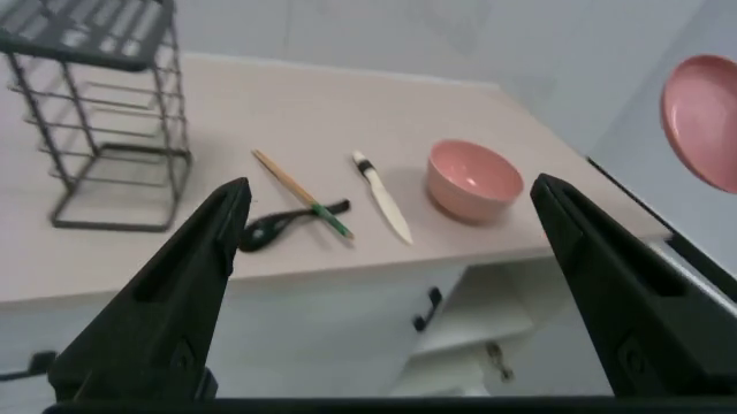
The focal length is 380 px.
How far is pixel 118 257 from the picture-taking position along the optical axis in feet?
1.296

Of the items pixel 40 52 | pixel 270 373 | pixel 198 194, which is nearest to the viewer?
pixel 40 52

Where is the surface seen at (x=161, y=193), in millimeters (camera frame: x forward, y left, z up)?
(471, 260, 22)

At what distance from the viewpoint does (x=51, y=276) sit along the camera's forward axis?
36.3 centimetres

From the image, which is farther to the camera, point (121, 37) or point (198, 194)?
point (198, 194)

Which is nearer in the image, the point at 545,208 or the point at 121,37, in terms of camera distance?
the point at 545,208

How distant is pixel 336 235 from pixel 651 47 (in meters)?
1.297

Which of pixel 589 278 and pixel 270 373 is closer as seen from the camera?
pixel 589 278

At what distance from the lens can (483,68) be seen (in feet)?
3.474

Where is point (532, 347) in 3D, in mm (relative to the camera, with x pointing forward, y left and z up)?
(952, -417, -348)

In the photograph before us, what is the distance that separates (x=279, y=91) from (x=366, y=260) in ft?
1.503

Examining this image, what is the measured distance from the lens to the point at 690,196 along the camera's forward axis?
1160 millimetres

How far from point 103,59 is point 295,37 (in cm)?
59.9

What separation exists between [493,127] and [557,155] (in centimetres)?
15.7

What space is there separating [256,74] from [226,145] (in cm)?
28.9

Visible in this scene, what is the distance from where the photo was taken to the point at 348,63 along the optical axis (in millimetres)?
925

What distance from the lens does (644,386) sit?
3.06 inches

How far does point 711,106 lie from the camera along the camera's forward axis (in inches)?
18.07

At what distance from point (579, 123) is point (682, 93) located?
995 millimetres

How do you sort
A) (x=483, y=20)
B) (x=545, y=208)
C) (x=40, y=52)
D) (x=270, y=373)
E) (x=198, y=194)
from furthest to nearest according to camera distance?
(x=483, y=20) > (x=270, y=373) > (x=198, y=194) > (x=40, y=52) > (x=545, y=208)

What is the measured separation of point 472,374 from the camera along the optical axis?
1.102 metres

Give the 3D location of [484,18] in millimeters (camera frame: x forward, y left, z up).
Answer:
(950, -293, 488)

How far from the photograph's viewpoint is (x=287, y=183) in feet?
1.759
